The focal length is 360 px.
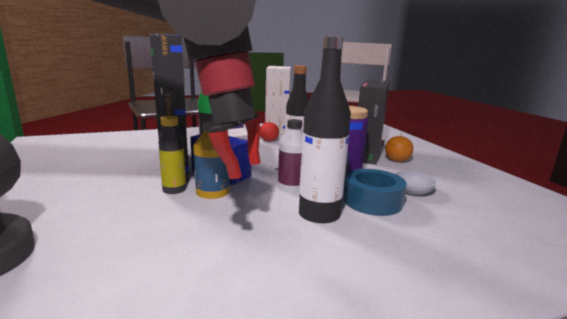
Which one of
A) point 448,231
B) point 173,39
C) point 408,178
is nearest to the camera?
point 448,231

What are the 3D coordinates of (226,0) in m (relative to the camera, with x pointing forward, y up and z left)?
(0.398, 0.177, 0.064)

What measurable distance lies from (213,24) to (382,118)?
0.55m

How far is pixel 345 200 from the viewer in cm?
68.0

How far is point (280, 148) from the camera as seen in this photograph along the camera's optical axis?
2.312 ft

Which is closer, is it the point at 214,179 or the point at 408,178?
the point at 214,179

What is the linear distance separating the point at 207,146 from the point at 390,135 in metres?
0.72

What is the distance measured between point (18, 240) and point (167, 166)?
25.9cm

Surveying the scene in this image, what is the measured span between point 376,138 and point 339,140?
342mm

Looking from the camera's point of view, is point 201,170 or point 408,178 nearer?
point 201,170

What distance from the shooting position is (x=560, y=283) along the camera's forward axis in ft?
1.58

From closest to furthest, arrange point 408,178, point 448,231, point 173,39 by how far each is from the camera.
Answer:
1. point 448,231
2. point 173,39
3. point 408,178

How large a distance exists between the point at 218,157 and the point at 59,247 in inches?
11.06

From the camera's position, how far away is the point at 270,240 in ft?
1.81

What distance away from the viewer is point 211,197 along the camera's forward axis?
0.68m

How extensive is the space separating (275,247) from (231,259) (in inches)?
2.76

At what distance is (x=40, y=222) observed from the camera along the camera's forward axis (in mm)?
577

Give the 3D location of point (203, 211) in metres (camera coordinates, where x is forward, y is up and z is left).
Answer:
(0.632, -0.093, 0.142)

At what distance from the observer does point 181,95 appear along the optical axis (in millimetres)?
691

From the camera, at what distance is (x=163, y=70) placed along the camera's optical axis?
2.182ft

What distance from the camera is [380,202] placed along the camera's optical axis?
2.074ft

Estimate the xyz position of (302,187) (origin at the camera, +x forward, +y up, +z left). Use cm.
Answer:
(61.1, -4.8, -3.2)
